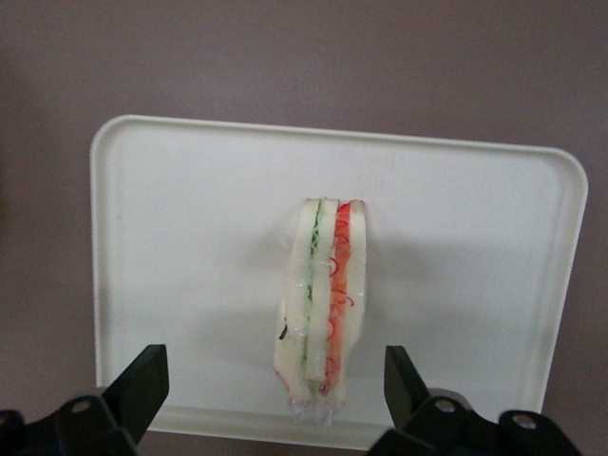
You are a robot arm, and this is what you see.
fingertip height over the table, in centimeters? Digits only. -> 13.8
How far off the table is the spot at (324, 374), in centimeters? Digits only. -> 7.6
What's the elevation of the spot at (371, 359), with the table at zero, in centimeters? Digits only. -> 0.0
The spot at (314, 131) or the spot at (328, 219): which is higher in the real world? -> spot at (328, 219)
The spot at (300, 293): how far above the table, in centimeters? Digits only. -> 6.3
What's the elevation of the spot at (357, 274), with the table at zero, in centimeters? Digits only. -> 5.2
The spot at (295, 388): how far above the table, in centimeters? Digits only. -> 7.4
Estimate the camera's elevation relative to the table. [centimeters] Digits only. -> 29.0
